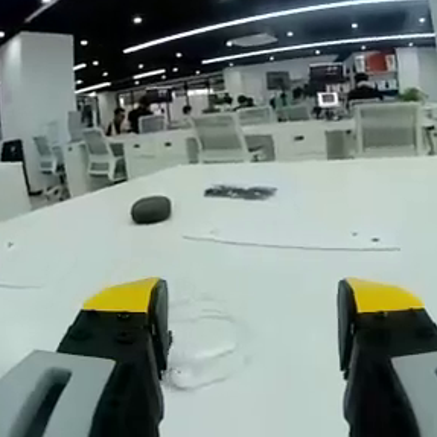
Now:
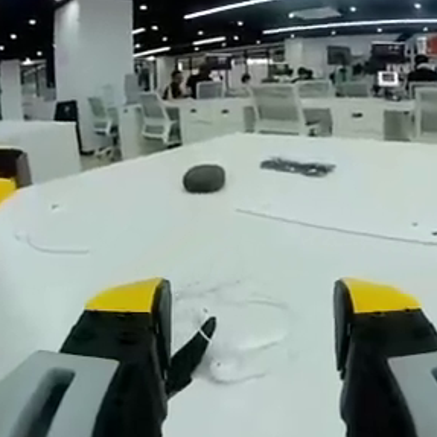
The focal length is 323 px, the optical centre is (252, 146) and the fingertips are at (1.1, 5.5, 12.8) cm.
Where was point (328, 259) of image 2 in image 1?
[273, 274]
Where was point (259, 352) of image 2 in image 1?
[216, 360]
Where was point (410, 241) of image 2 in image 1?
[350, 249]
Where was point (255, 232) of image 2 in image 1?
[202, 255]
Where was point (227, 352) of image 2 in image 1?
[185, 361]
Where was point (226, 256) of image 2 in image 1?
[176, 279]
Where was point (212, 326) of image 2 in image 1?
[170, 339]
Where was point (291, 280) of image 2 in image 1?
[241, 296]
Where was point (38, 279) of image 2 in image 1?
[1, 314]
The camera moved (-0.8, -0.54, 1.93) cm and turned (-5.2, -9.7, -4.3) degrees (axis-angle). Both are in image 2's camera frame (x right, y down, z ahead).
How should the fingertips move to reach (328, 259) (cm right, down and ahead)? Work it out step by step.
In image 1: (273, 274)
Lens distortion: small
Without the rotation = (273, 274) rotated by (5.2, 9.7, 4.3) degrees = (319, 247)
Disparity in y = 247 - 259 = -12 px
Pixels from centre = 247 - 146 = 101 px
Depth = (focal length · move down - pixels from centre · move ahead) / disparity = (323 · (-0.54) - 101 · 1.93) / (-12) = (-174.42 - 194.93) / (-12) = -369.35 / (-12) = 30.8 cm
Right of the camera ≈ 7.7 cm
Down from the camera ≈ 11.6 cm
Offset = (right, down, depth) - fingertips = (7.7, 11.6, 30.8) - (1.1, 5.5, 12.8) = (6.6, 6.1, 18.0) cm
Between the fingers? no
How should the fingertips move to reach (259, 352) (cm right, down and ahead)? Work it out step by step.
In image 1: (216, 360)
Lens distortion: too large to triangulate
Depth ≈ 18.4 cm
Right of the camera ≈ 0.5 cm
Down from the camera ≈ 13.8 cm
Offset = (right, down, depth) - fingertips = (0.5, 13.8, 18.4) - (1.1, 5.5, 12.8) = (-0.6, 8.3, 5.6) cm
Between the fingers? no
